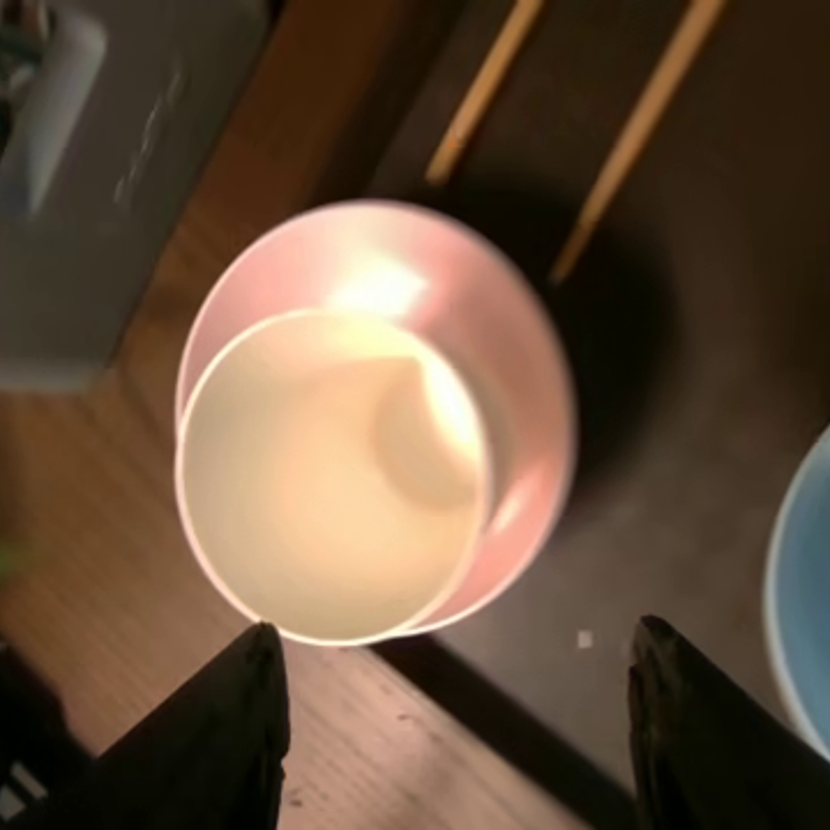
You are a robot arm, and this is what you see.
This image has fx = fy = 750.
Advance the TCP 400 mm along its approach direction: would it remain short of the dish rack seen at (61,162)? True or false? False.
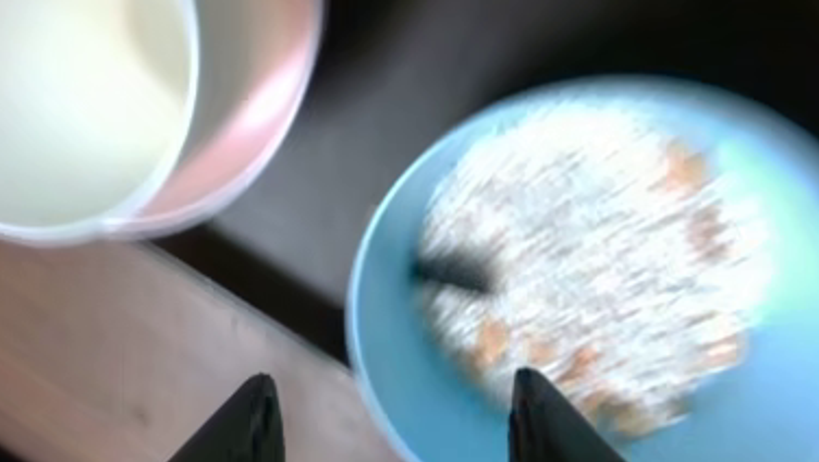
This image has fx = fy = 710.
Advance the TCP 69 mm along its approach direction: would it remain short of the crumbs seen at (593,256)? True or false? True.
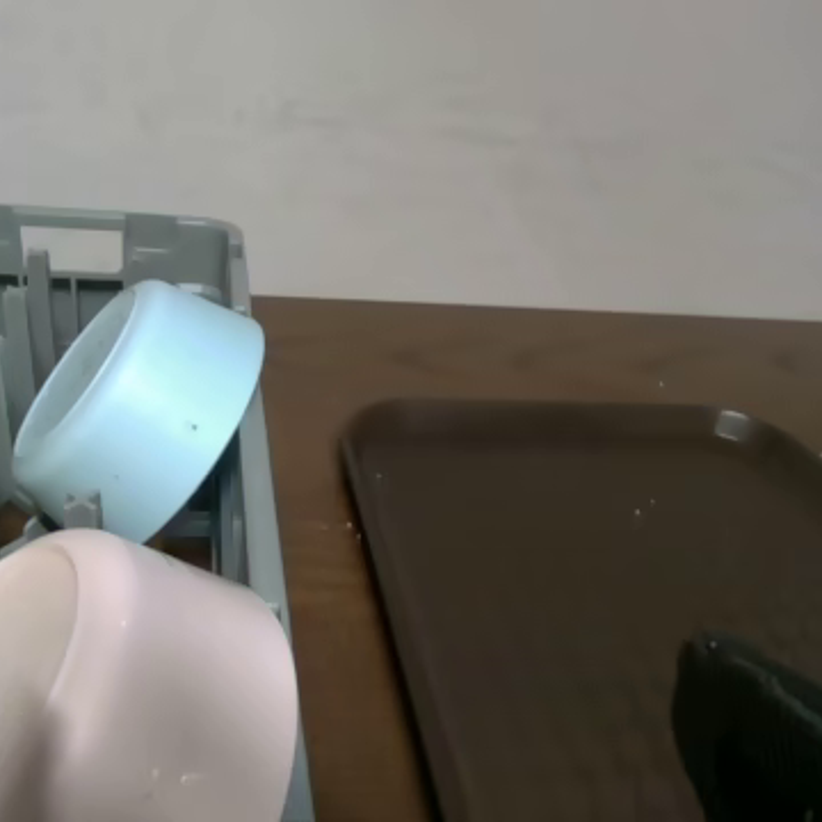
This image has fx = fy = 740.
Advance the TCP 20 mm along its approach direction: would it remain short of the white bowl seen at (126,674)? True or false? True.
